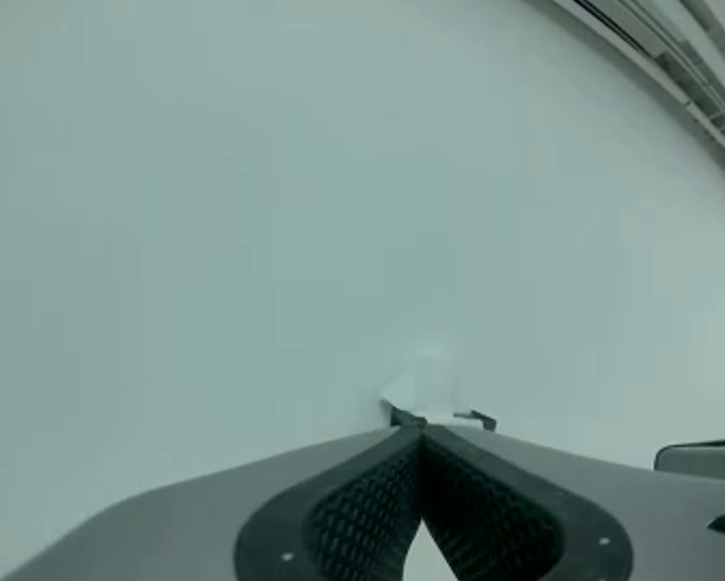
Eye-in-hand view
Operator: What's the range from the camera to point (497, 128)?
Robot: Around 28.8 in.
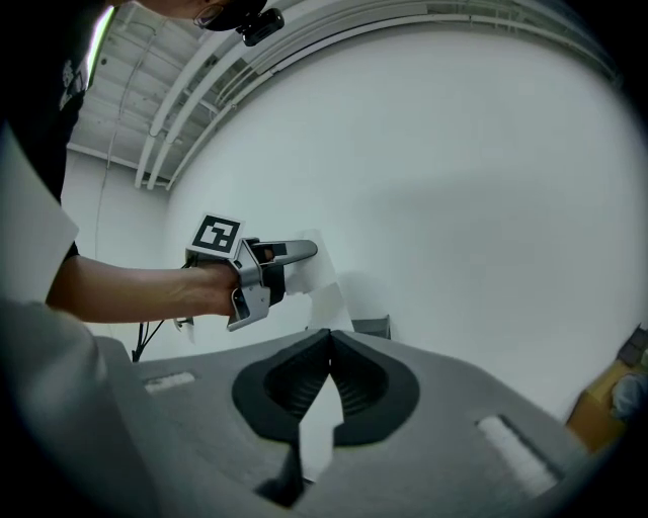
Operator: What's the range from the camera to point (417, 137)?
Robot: Around 12.3 in.
